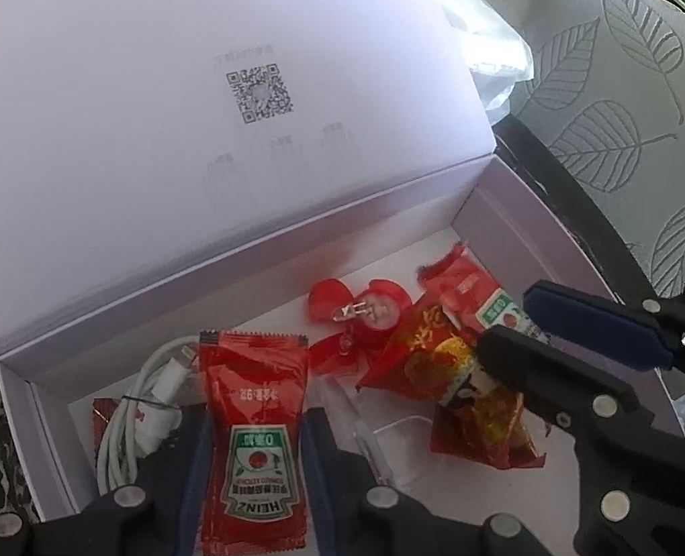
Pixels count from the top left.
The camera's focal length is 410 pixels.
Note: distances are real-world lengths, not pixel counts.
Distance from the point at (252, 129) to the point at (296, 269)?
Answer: 5.8cm
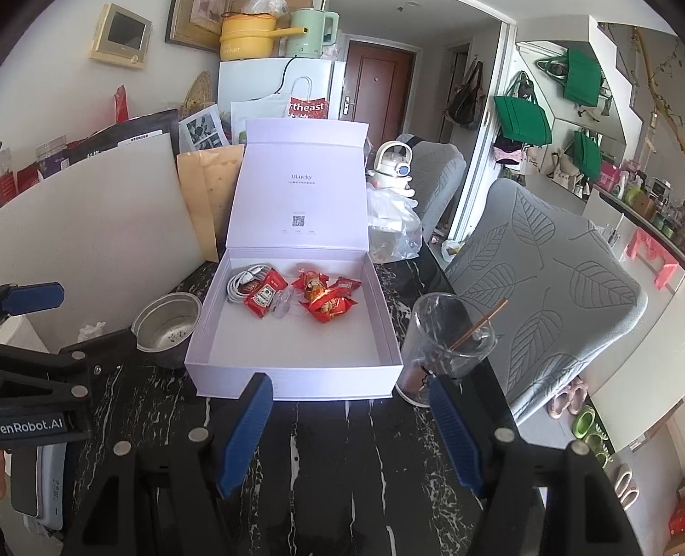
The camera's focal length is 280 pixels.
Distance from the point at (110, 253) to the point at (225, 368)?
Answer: 24.3cm
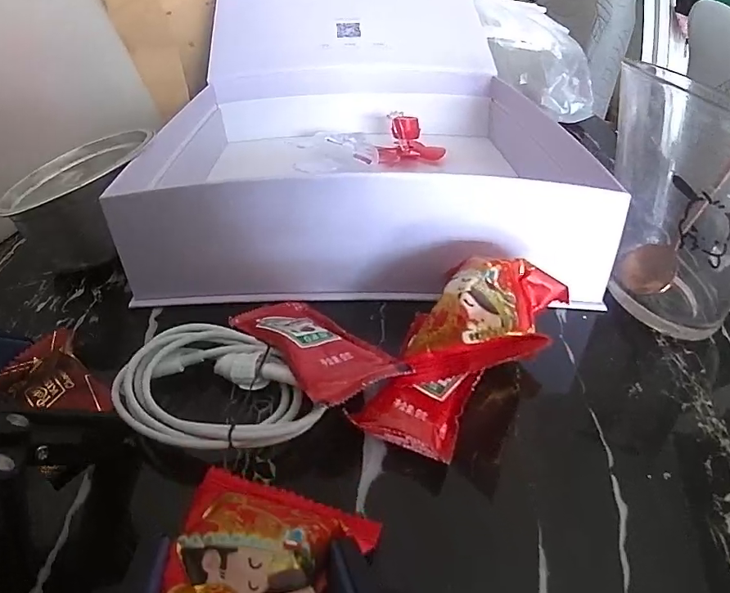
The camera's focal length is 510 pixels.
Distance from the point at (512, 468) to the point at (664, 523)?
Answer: 6.0cm
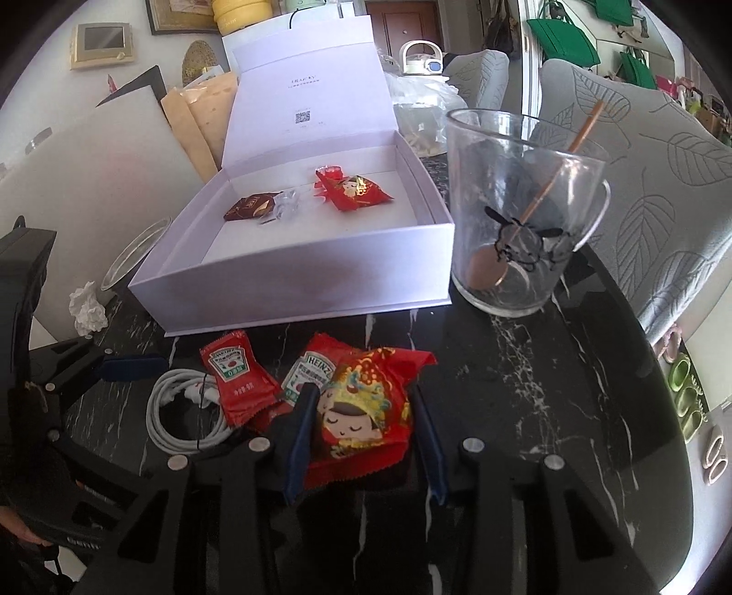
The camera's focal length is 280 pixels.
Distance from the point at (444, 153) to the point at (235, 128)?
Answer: 30.1cm
